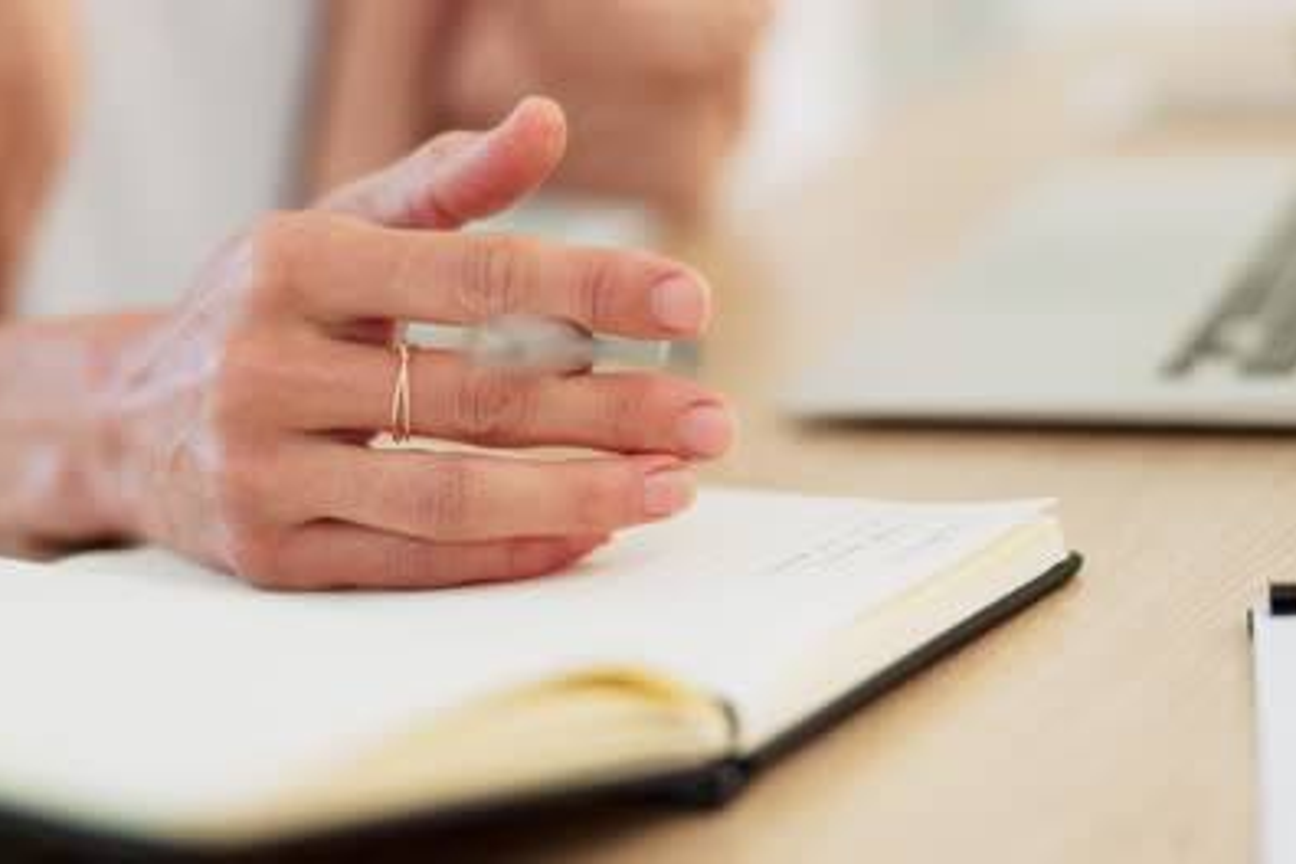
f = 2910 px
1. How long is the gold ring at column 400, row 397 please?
Roughly 1.9 centimeters at its longest.
